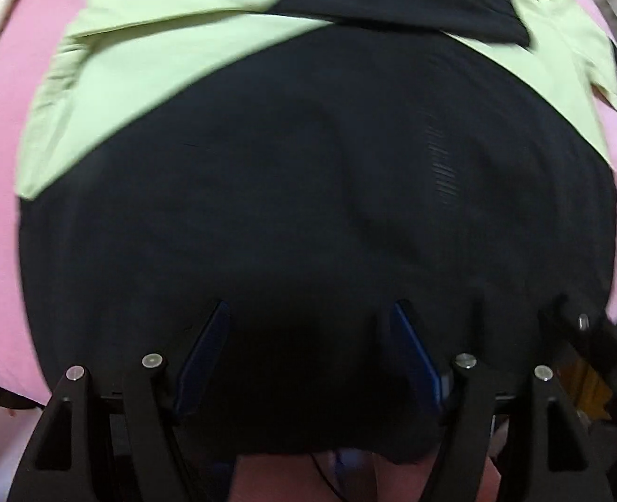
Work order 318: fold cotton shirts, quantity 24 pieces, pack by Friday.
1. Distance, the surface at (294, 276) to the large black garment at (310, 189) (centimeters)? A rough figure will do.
4
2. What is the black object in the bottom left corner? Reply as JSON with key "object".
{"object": "gripper finger"}
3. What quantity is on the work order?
24 pieces
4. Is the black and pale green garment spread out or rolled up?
Spread out
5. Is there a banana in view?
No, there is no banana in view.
